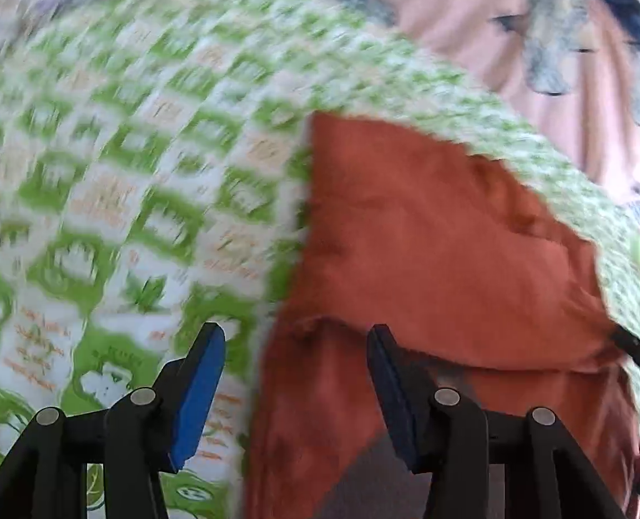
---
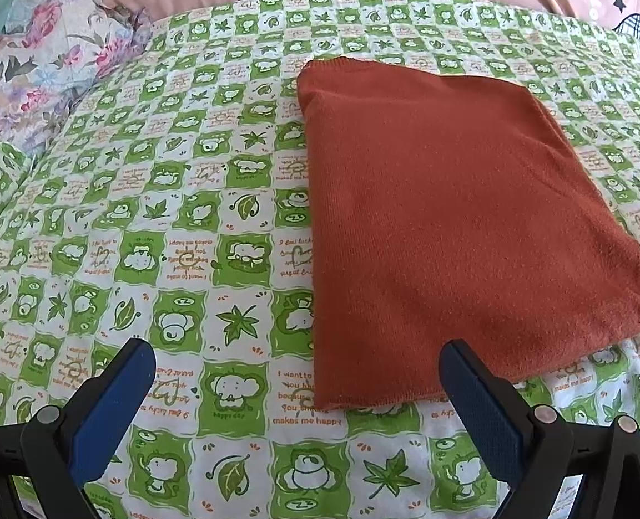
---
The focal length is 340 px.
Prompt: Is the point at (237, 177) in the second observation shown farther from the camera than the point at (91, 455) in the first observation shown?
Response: yep

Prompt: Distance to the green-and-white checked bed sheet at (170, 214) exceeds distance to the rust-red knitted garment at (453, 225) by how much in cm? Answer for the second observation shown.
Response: 6.8 cm

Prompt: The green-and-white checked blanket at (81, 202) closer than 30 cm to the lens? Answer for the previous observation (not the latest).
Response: yep

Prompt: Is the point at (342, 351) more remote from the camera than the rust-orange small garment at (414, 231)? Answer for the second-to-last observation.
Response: nope

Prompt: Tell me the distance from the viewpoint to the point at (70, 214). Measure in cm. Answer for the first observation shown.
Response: 15.1 cm

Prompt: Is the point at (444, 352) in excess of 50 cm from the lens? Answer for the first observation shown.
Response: nope

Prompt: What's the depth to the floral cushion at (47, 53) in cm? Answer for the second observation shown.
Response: 33.5 cm

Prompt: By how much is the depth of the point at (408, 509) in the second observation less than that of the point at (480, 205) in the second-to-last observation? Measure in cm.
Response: 19.5 cm

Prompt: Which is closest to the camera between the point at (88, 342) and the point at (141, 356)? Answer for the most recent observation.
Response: the point at (141, 356)

